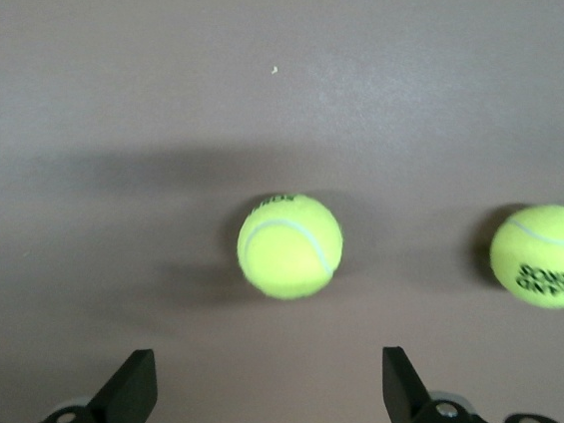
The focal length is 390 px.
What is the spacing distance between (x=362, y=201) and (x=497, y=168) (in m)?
0.10

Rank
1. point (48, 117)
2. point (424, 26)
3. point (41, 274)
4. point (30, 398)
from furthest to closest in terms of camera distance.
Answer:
1. point (30, 398)
2. point (41, 274)
3. point (48, 117)
4. point (424, 26)

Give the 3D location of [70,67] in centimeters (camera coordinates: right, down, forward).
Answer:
(-14.3, -9.8, 26.5)

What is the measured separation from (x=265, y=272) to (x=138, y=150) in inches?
5.04

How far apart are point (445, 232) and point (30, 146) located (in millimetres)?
304

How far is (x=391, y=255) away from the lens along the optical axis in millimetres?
284

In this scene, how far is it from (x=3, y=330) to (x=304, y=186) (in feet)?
0.85

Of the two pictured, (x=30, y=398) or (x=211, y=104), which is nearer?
(x=211, y=104)

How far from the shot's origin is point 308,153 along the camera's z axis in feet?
0.89

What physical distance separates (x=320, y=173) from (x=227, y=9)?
125mm

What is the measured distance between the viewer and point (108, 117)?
0.887 ft

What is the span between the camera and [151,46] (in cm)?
26.0

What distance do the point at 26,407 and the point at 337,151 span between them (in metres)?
0.32

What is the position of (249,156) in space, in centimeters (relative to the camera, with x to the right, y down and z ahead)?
(-2.3, -3.9, 27.3)

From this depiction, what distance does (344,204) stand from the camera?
27.7 cm

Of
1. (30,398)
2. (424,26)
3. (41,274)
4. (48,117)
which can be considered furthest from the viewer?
(30,398)

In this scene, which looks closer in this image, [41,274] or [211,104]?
[211,104]

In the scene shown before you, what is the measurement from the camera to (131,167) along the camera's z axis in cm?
27.7

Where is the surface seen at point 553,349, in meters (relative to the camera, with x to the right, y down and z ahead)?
(0.215, 0.110, 0.295)

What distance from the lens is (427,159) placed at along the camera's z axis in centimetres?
26.9

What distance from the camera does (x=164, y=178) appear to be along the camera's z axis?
0.911 ft

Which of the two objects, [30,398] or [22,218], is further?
[30,398]

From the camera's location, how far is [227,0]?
0.25 metres
